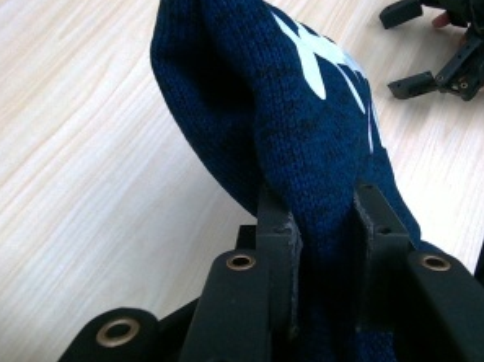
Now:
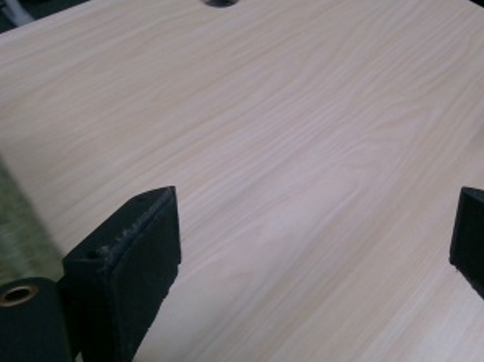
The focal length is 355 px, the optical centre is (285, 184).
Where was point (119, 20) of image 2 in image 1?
out of view
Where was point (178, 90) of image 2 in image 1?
[7, 103]
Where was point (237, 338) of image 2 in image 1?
hidden
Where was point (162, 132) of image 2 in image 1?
[4, 163]
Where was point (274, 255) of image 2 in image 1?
[163, 264]
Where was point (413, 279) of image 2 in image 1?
hidden
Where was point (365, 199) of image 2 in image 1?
hidden
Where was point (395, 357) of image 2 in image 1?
hidden
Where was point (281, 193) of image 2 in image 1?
[155, 198]
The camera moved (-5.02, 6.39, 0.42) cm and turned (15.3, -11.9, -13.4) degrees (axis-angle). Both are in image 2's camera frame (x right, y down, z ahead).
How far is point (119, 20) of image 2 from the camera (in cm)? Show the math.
Same point in image 1: out of view, so can't triangulate
Depth by eye ≈ 38.9 cm
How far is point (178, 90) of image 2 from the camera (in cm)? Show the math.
Same point in image 1: (7, 103)
Lens distortion: small
Corrected for the turn = (7, 103) rotated by (-15.3, 11.9, 13.4) degrees = (130, 158)
Shift in y = 158 - 90 = 68 px
Pixels from centre = 158 - 184 = -26 px
Depth = (focal length × move down - pixels from centre × move ahead) / shift = (355 × 6.39 - (-26) × 0.42) / 68 = (2268.45 - (-10.92)) / 68 = 2279.37 / 68 = 33.5 cm
